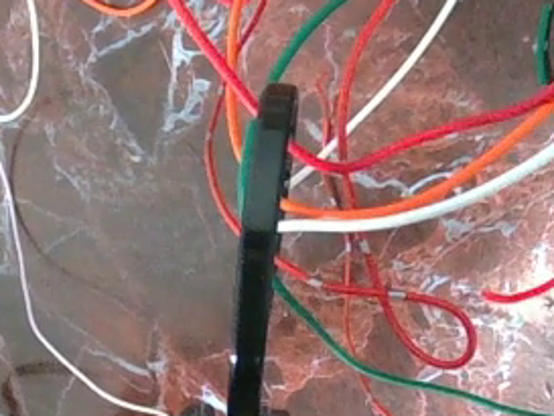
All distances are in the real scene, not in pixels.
1. What's the as-the-crow-flies distance from the point at (11, 256) to the point at (500, 114)?
Best guess: 10.3 inches.
2. How much distance lies between the point at (157, 301) and the point at (406, 315), point to point?
Somewhere around 4.6 inches.
3. The point at (165, 189) to the point at (520, 15), how far?
roughly 5.6 inches
